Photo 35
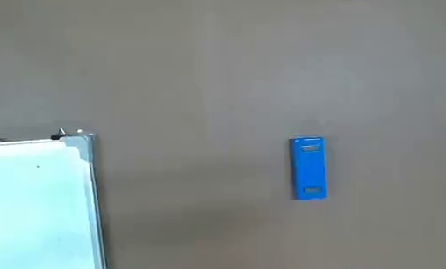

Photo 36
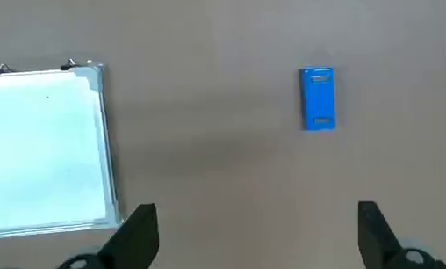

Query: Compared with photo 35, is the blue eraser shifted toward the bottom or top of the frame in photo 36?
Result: top
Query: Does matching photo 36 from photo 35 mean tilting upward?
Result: no
